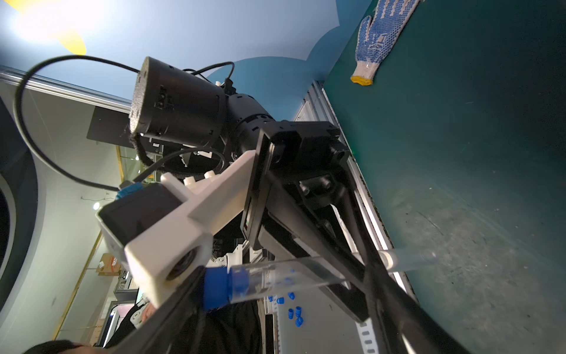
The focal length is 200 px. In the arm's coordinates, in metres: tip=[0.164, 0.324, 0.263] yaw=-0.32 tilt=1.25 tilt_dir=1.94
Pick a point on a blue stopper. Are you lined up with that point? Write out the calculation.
Blue stopper: at (220, 288)
Going straight down, the gripper lands at: (301, 277)
Error right in the image ≈ -0.012 m
Error up in the image ≈ -0.004 m
Image right, in the arm's axes = (cos(yaw), sin(yaw)) = (cos(-0.32), sin(-0.32)) = (0.949, -0.315)
Image up, in the arm's axes = (-sin(yaw), cos(yaw)) = (0.315, 0.949)
Move = error right × image right + error up × image up = -0.012 × (0.949, -0.315) + (-0.004) × (0.315, 0.949) = (-0.013, 0.000) m
Goal = tip + move = (0.164, 0.324) + (-0.013, 0.000) = (0.151, 0.324) m
Length of the move = √((-0.013)² + 0.000²) = 0.013 m
Lined up (within 0.02 m)? 0.013 < 0.02, so yes
